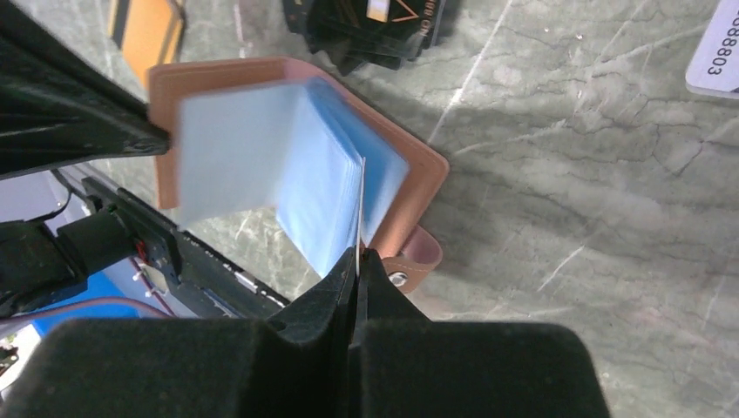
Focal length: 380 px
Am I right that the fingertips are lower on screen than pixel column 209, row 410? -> No.
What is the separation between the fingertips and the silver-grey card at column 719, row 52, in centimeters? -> I estimate 12.2 cm.
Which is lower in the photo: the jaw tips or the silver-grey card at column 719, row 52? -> The jaw tips are lower in the photo.
